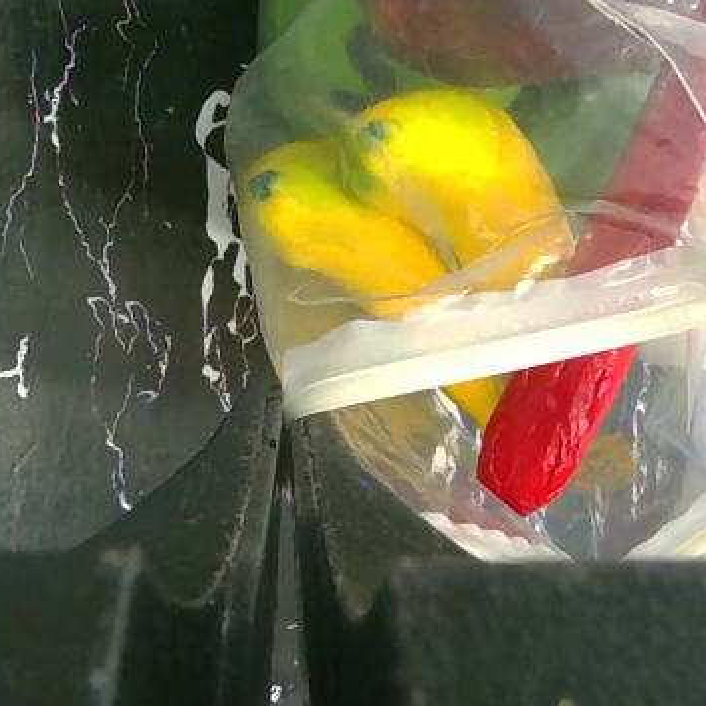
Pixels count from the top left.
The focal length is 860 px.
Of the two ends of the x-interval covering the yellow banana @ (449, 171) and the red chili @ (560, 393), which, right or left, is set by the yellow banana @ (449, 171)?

left

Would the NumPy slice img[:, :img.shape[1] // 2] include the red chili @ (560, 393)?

no

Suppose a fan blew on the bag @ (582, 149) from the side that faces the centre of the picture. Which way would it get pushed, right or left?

right

